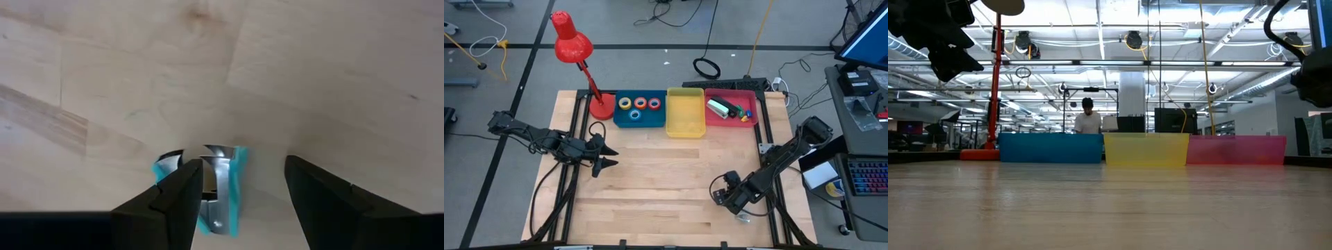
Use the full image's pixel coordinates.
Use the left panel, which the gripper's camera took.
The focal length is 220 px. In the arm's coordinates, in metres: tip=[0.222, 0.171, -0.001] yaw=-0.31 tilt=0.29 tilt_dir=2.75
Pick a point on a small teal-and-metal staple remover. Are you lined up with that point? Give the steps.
Small teal-and-metal staple remover: pixel (220, 182)
Going straight down, the gripper lands at: (242, 163)
Gap right in the picture ≈ -0.009 m
Gap up in the picture ≈ -0.008 m
Picture right, in the arm's axes = (cos(yaw), sin(yaw)) = (cos(-0.31), sin(-0.31)) = (0.952, -0.305)
Picture up, in the arm's axes = (-sin(yaw), cos(yaw)) = (0.305, 0.952)
Move = gap right × picture right + gap up × picture up = -0.009 × (0.952, -0.305) + (-0.008) × (0.305, 0.952) = (-0.011, -0.005) m
Target = tip + move = (0.222, 0.171) + (-0.011, -0.005) = (0.211, 0.166) m
Distance to move = √((-0.011)² + (-0.005)²) = 0.012 m
Lined up (within 0.02 m)? 0.012 < 0.02, so yes
